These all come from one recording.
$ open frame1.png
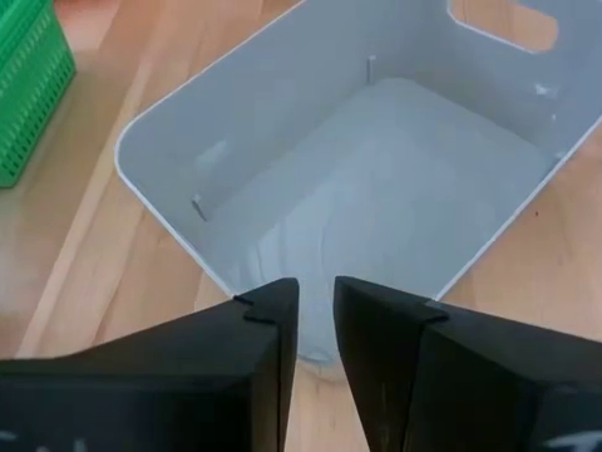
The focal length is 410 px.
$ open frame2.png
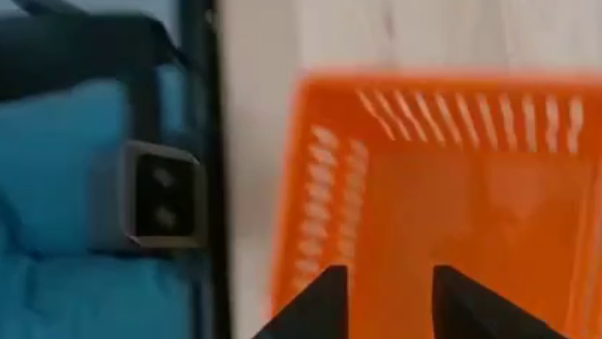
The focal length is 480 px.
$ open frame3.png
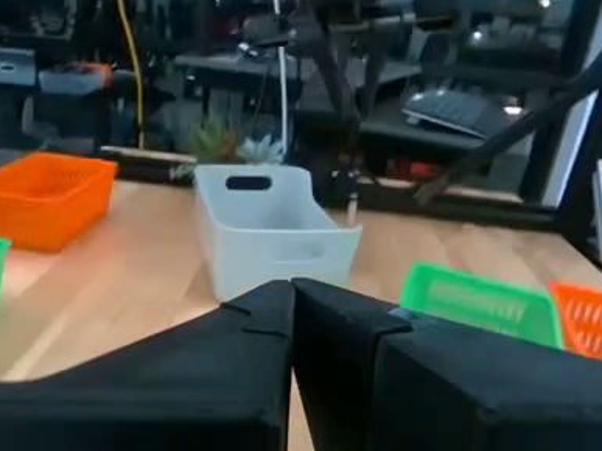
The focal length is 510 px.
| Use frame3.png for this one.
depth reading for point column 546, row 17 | 2765 mm |
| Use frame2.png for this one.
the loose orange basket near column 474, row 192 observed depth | 192 mm |
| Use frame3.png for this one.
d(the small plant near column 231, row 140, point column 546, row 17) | 2684 mm |
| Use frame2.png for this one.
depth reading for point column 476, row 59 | 200 mm |
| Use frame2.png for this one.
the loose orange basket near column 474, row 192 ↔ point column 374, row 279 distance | 58 mm |
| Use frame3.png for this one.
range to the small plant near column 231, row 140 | 670 mm |
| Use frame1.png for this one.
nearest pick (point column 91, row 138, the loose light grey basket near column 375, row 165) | the loose light grey basket near column 375, row 165 |
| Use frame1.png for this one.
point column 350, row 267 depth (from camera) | 220 mm |
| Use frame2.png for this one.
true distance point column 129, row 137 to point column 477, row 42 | 163 mm |
